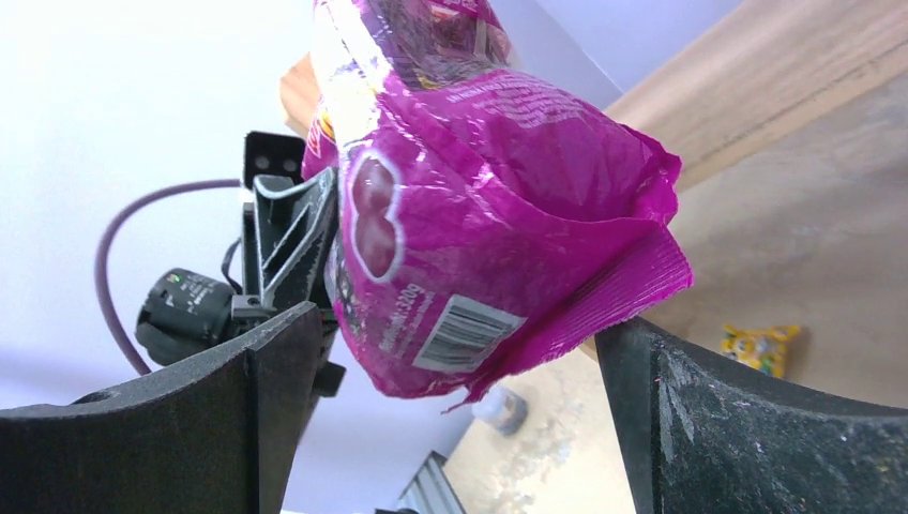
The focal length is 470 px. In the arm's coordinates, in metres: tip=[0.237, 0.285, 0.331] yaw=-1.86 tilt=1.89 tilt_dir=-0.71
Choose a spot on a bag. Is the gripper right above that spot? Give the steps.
Bag: at (482, 203)
Spot straight below the gripper: below the image
Offset right in the image ≈ 0.037 m
Offset up in the image ≈ -0.030 m (as if seen from straight overhead; perspective puts the point's pixel above the landing spot)
Image right, in the arm's axes = (cos(yaw), sin(yaw)) = (cos(-1.86), sin(-1.86)) = (-0.285, -0.958)
Image up, in the arm's axes = (-sin(yaw), cos(yaw)) = (0.958, -0.285)
Move = offset right × image right + offset up × image up = 0.037 × (-0.285, -0.958) + (-0.030) × (0.958, -0.285) = (-0.039, -0.027) m
Target = tip + move = (0.237, 0.285) + (-0.039, -0.027) = (0.198, 0.258) m
Distance to move = √((-0.039)² + (-0.027)²) = 0.047 m
Lined up (within 0.02 m)? 0.047 ≥ 0.02, so no
